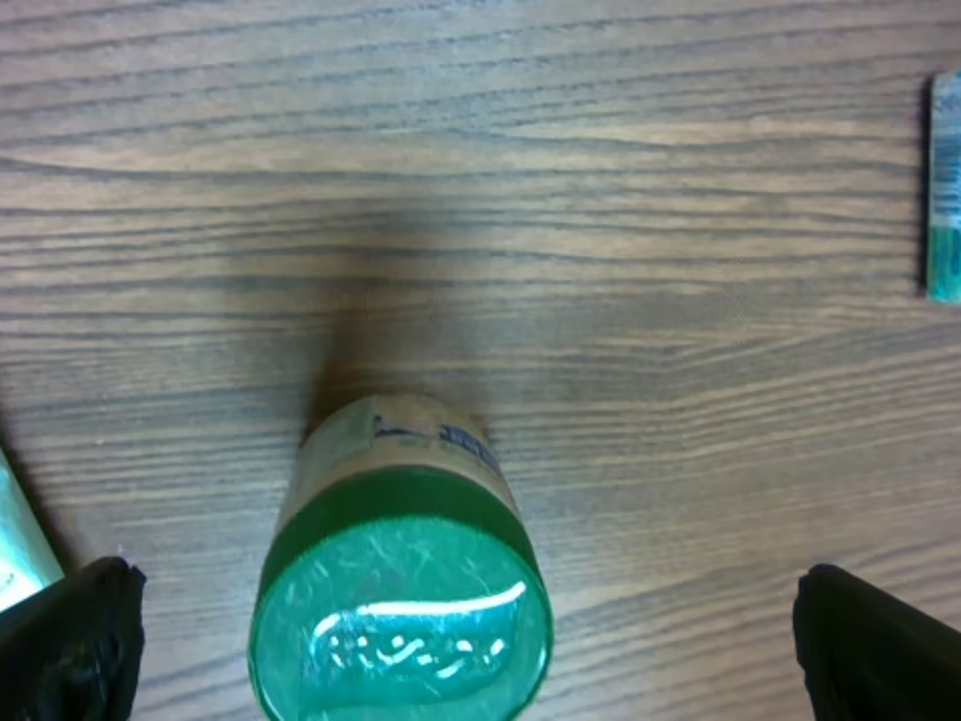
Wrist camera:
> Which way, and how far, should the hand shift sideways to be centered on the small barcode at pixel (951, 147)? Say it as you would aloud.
right: fifteen centimetres
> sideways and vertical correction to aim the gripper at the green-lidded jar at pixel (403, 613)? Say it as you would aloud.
left: two centimetres, then down: three centimetres
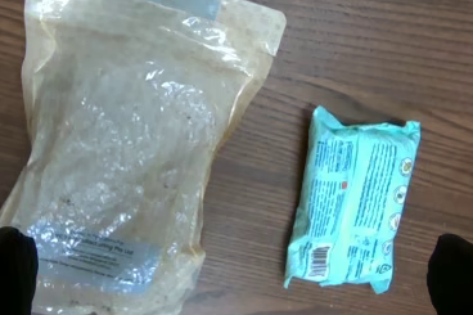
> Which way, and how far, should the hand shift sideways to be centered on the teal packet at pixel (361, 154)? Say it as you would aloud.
right: nine centimetres
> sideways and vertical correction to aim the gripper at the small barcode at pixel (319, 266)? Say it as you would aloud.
right: six centimetres, then down: sixteen centimetres
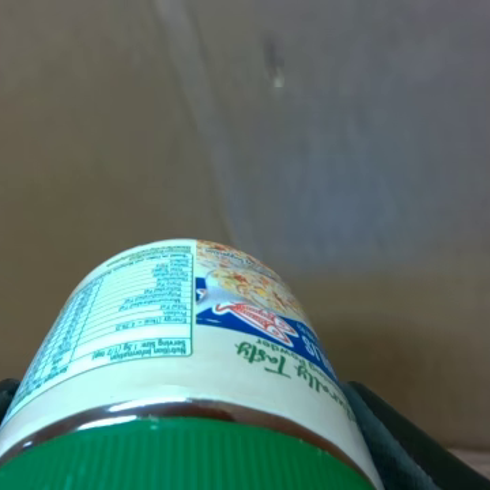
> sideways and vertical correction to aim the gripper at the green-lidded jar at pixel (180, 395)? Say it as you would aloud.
left: zero centimetres, then up: two centimetres
